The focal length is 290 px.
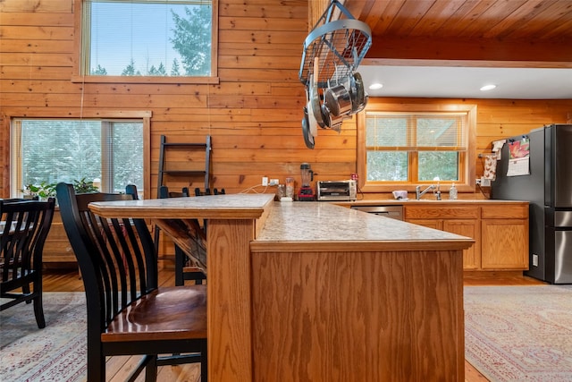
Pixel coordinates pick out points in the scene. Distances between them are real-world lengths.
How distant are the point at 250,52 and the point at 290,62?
529mm

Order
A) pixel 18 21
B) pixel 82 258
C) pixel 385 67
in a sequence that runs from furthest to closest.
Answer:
pixel 18 21
pixel 385 67
pixel 82 258

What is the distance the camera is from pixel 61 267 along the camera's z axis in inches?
142

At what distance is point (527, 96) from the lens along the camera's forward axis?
3832 mm

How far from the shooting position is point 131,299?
111 centimetres

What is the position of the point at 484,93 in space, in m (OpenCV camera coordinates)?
(2.55, -1.25, 3.73)

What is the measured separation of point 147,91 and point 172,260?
7.06 feet

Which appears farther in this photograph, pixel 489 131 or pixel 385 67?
pixel 489 131

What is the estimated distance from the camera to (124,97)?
12.1 feet

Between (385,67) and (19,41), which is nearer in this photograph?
(385,67)

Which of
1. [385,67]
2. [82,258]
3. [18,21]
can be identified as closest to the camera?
[82,258]

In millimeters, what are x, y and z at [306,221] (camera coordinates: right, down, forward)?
(91, 138, 1317)

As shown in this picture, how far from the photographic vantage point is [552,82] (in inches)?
134

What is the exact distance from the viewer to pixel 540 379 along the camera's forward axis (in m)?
1.52

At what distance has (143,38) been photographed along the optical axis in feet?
12.9

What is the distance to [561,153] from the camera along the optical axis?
2998mm

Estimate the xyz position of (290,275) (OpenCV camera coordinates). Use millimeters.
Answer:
(14, 249, 854)

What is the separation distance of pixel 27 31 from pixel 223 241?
4.78m

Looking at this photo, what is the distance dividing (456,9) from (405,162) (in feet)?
6.94

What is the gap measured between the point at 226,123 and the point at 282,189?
113cm

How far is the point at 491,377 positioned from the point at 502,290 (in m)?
1.77

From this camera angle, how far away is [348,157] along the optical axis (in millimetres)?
3809

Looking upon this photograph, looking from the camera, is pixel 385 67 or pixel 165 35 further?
pixel 165 35
